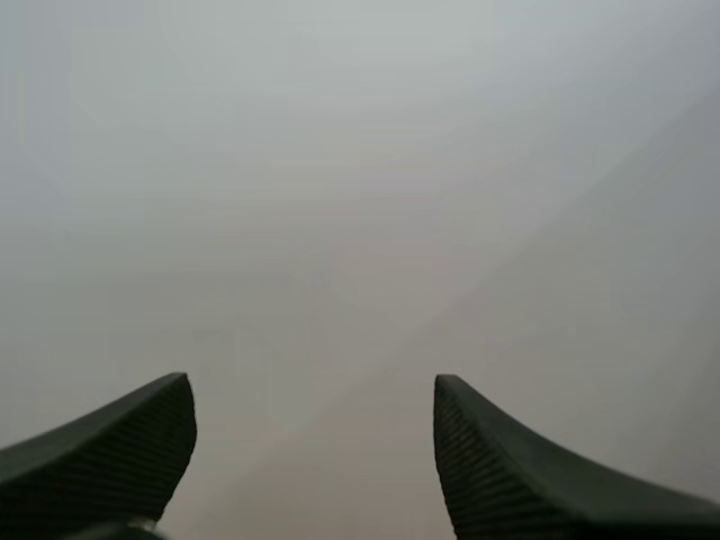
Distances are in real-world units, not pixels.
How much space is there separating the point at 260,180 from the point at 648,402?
437 mm

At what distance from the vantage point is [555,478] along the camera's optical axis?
6.3 cm

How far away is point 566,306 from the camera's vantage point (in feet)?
1.345

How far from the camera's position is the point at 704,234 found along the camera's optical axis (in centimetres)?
38.7

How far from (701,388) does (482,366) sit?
0.221 meters

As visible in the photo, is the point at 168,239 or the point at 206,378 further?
the point at 206,378

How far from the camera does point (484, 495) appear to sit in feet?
0.261

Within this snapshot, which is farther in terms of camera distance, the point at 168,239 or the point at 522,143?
the point at 168,239

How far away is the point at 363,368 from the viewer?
1.431 ft

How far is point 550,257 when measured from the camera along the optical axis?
397 millimetres

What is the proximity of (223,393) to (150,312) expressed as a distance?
0.363ft

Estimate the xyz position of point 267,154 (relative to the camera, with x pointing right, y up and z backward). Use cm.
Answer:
(-8.2, 10.3, -37.5)

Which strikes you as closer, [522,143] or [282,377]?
[522,143]

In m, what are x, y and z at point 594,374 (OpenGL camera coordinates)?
(0.230, -0.099, -0.429)

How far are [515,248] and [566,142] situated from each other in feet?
0.323

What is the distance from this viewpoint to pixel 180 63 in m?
0.352

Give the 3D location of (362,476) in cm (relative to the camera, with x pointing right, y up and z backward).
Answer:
(0.0, -22.2, -47.6)

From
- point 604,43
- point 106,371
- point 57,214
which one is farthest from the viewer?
point 106,371

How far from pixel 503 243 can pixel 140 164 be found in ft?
1.084

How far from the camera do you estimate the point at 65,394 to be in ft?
1.506

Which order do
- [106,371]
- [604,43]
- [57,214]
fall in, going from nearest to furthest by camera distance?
1. [604,43]
2. [57,214]
3. [106,371]

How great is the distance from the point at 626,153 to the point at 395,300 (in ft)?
0.777

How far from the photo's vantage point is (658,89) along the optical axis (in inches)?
13.96
